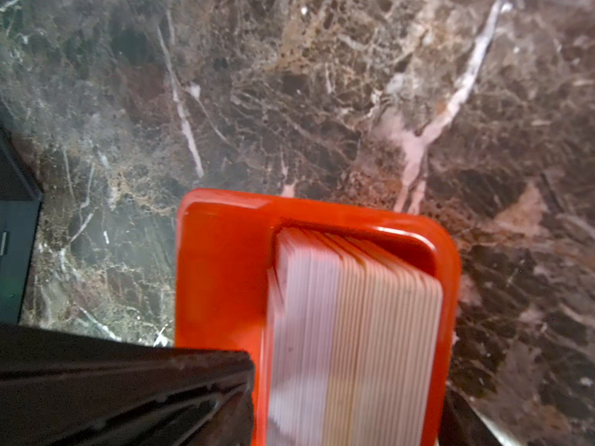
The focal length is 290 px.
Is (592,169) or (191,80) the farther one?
(191,80)

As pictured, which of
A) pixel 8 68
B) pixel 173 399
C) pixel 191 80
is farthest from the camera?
pixel 8 68

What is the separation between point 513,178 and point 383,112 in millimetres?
50

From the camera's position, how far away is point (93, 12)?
226mm

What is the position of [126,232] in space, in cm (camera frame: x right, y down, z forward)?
(-11.1, 0.7, 21.7)

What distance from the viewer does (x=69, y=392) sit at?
8.1 cm

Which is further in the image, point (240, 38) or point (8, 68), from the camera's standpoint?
point (8, 68)

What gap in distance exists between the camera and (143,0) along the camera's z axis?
0.633 ft

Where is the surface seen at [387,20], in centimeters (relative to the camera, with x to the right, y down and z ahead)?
(3.3, -6.8, 10.7)

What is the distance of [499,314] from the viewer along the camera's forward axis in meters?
0.086

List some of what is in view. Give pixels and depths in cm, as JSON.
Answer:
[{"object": "tray wall", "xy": [446, 285], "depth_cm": 6.0}]

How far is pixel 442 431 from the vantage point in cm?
7.5

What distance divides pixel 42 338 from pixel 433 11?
0.151 metres

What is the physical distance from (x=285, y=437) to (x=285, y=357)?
0.023 m

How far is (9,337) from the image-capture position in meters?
0.088

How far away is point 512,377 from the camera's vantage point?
0.084m

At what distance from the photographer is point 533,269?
0.264ft

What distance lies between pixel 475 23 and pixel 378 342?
0.318ft
